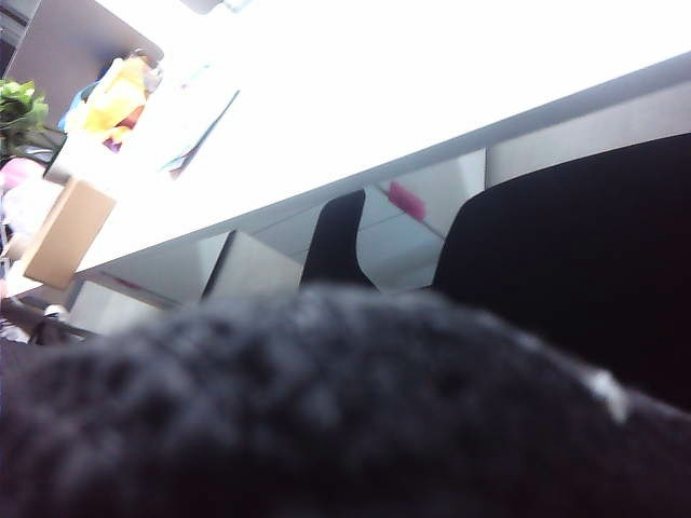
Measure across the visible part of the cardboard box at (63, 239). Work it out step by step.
Physical span: about 26.1 cm
Opposite edges: (39, 282), (93, 188)
Span in the image = sqrt((93 - 39)^2 + (282 - 188)^2) = 108 px
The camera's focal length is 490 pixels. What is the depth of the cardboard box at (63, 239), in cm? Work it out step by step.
Distance = focal length * physical span / span in the image = 490 * 26.1 / 108 = 118.4 cm
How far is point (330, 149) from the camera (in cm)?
52.7
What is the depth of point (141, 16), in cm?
163.9
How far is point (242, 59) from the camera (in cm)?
95.7
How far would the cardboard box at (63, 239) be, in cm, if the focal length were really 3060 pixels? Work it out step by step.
Distance = focal length * physical span / span in the image = 3060 * 26.1 / 108 = 739.5 cm
